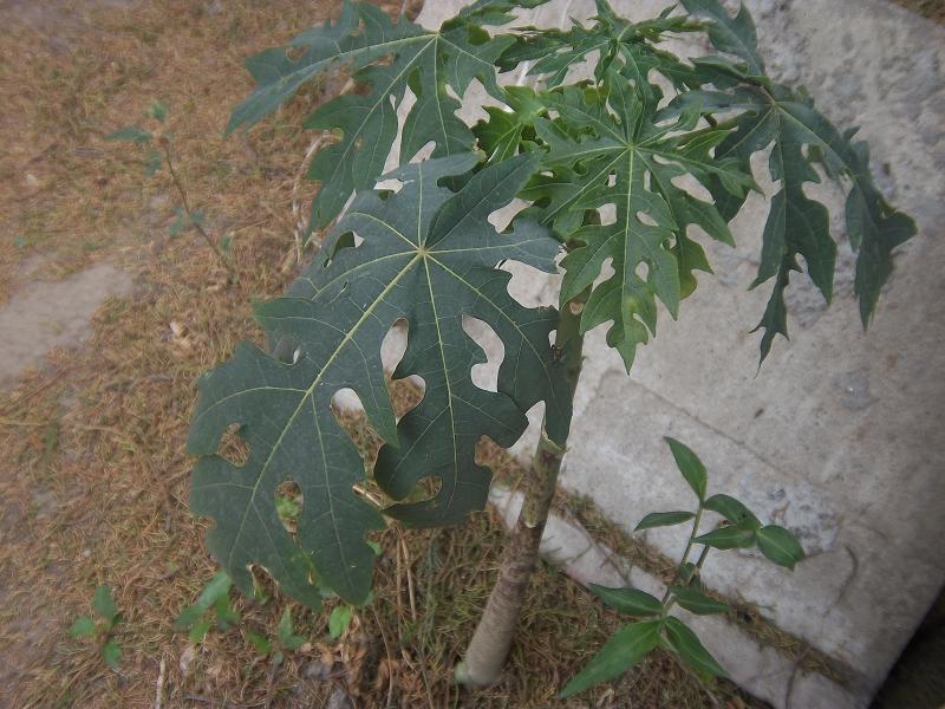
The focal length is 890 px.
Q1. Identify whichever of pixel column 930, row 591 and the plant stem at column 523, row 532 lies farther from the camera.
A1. The more distant is pixel column 930, row 591.

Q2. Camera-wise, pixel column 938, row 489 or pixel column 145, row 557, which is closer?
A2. Pixel column 938, row 489 is nearer.

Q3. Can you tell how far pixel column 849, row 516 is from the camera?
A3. Its depth is about 1075 millimetres.

